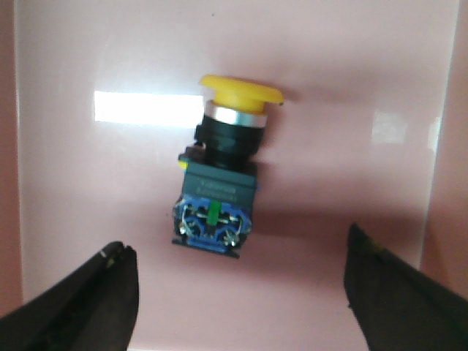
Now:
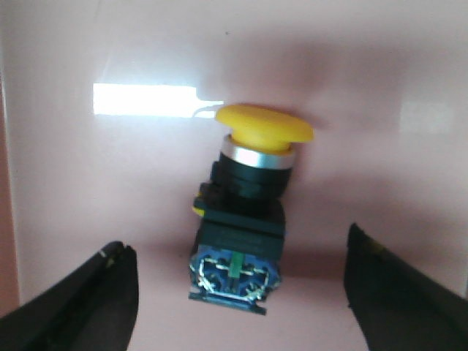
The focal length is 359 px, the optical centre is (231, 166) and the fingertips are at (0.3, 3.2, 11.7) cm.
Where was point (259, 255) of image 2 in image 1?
[234, 203]
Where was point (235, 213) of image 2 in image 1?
[213, 166]
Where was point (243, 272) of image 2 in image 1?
[220, 220]
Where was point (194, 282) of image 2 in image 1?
[177, 230]
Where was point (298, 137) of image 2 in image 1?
[271, 98]
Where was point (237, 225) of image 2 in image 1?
[215, 177]
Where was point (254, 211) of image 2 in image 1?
[231, 165]
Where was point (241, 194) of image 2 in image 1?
[219, 148]
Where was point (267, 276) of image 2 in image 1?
[240, 223]
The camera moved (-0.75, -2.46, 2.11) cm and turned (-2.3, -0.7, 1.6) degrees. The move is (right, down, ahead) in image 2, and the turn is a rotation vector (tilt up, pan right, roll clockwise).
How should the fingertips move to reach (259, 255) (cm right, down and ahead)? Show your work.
In image 1: (234, 203)
Lens distortion: small
Corrected for the turn = (234, 203) rotated by (2.3, 0.7, -1.6) degrees = (239, 188)
Parallax in y = 188 - 255 = -67 px
Pixels from centre = 188 - 166 = 22 px
Depth = (focal length * move down - pixels from centre * move ahead) / parallax = (359 * (-2.46) - 22 * 2.11) / (-67) = (-883.14 - 46.42) / (-67) = -929.56 / (-67) = 13.9 cm
Right of the camera = (x - centre x) * depth / focal length = (259 - 231) * 13.9 / 359 = 1.1 cm
Down from the camera = (y - centre y) * depth / focal length = (255 - 166) * 13.9 / 359 = 3.4 cm
Offset = (right, down, depth) - fingertips = (1.1, 3.4, 13.9) - (0.3, 3.2, 11.7) = (0.8, 0.2, 2.2) cm
Between the fingers? no
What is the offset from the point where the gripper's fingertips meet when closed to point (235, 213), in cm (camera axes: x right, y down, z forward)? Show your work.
In image 1: (213, 166)
Lens distortion: small
Corrected for the turn = (213, 166) rotated by (2.3, 0.7, -1.6) degrees = (217, 152)
Parallax in y = 152 - 213 = -61 px
Pixels from centre = 152 - 166 = -14 px
Depth = (focal length * move down - pixels from centre * move ahead) / parallax = (359 * (-2.46) - (-14) * 2.11) / (-61) = (-883.14 - (-29.54)) / (-61) = -853.6 / (-61) = 14.0 cm
Right of the camera = (x - centre x) * depth / focal length = (235 - 231) * 14.0 / 359 = 0.2 cm
Down from the camera = (y - centre y) * depth / focal length = (213 - 166) * 14.0 / 359 = 1.8 cm
Offset = (right, down, depth) - fingertips = (0.2, 1.8, 14.0) - (0.3, 3.2, 11.7) = (-0.1, -1.4, 2.3) cm
Between the fingers? no
